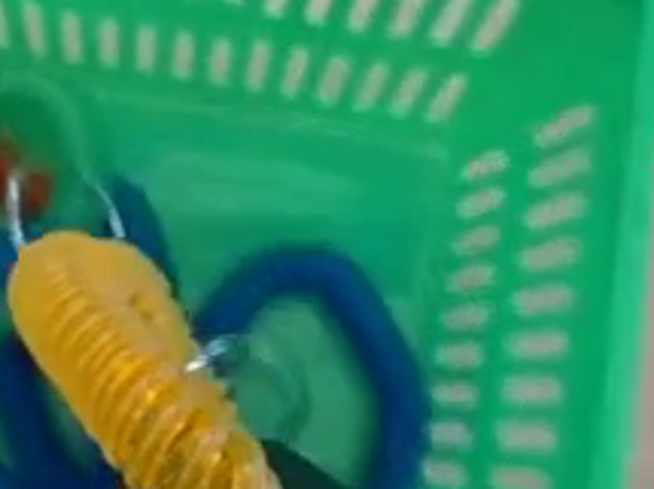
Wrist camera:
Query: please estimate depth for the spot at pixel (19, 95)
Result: The camera is 0.177 m from the spot at pixel (19, 95).
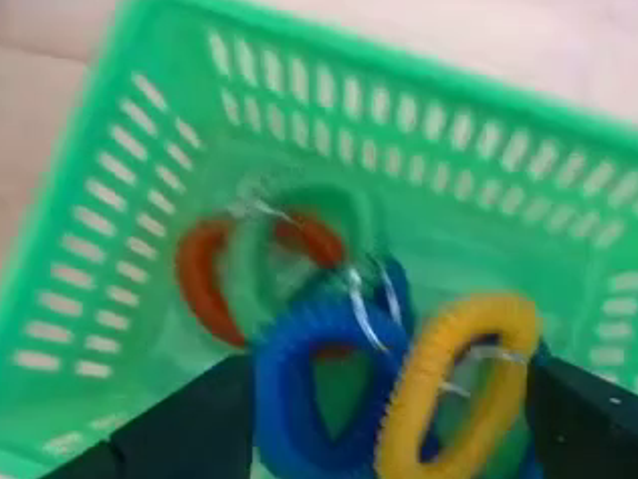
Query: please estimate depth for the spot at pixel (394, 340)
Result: The camera is 0.158 m from the spot at pixel (394, 340).
